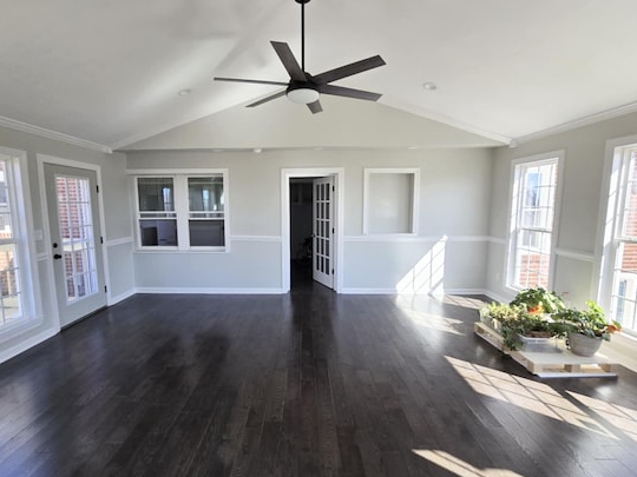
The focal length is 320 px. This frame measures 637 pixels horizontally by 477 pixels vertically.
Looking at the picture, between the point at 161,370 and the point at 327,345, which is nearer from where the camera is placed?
the point at 161,370

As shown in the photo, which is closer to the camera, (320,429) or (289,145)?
(320,429)

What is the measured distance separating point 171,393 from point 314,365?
1254mm

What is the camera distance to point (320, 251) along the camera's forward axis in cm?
603

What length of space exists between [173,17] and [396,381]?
3.44m

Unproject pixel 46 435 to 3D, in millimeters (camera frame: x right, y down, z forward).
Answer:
(-1814, 1313, 2011)

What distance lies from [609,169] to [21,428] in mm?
5423

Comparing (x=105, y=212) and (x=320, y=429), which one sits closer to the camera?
(x=320, y=429)

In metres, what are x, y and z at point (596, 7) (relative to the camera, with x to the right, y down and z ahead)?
(1.80, -1.51, 2.22)

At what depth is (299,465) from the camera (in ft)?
6.15

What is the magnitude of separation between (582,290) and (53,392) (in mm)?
5224

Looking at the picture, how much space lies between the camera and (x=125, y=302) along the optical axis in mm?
4884

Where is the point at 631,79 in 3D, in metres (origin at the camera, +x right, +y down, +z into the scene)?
(2.54, -1.30, 2.81)

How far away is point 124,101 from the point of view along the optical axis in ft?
11.1

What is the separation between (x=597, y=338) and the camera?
10.3 ft

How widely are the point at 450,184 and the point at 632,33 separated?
9.82 feet

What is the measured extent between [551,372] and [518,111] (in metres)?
2.84

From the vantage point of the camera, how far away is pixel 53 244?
3.63 m

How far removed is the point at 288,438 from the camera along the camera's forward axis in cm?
208

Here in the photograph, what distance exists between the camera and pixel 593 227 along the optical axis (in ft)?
11.6

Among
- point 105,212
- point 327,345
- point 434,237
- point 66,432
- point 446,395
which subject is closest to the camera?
point 66,432

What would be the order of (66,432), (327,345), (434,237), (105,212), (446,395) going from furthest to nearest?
(434,237) → (105,212) → (327,345) → (446,395) → (66,432)

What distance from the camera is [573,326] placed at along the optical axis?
3244mm
